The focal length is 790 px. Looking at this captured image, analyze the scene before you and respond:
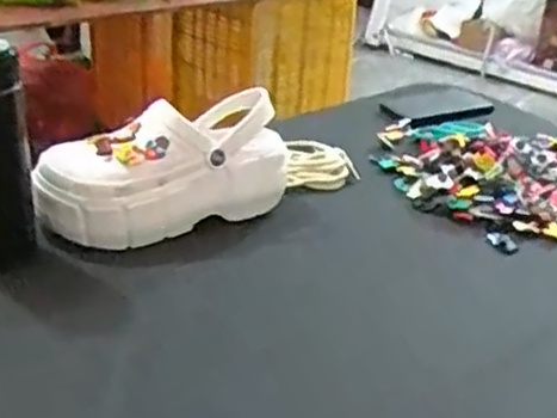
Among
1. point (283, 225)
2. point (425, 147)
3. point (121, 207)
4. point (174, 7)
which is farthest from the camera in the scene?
point (174, 7)

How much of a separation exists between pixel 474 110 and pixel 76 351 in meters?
0.68

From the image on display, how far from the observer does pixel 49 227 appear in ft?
2.56

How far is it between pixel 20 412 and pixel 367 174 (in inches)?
18.45

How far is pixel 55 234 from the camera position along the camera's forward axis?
77.5cm

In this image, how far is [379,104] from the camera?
1.11m

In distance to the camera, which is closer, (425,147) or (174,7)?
(425,147)

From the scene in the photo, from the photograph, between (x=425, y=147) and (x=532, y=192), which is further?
(x=425, y=147)

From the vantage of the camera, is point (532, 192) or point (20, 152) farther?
point (532, 192)

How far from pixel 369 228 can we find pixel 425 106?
38.1cm

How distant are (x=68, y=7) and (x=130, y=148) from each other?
6.290 feet

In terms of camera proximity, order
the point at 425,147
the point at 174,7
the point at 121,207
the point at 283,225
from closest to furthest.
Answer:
1. the point at 121,207
2. the point at 283,225
3. the point at 425,147
4. the point at 174,7

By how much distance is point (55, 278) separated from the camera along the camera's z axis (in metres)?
0.78

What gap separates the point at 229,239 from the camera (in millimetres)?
787

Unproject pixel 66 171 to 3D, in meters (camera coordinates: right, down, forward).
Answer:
(-0.203, -0.036, 0.765)

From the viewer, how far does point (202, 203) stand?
0.78m

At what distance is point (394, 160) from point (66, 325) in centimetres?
42.9

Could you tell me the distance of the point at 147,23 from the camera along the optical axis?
8.424 feet

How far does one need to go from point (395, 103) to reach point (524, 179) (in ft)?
1.03

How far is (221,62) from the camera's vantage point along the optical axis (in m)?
2.26

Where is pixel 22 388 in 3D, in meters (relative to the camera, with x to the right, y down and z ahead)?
(-0.265, 0.186, 0.830)

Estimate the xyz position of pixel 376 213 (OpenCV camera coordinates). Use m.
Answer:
(0.108, 0.005, 0.871)

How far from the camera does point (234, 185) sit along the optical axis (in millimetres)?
791
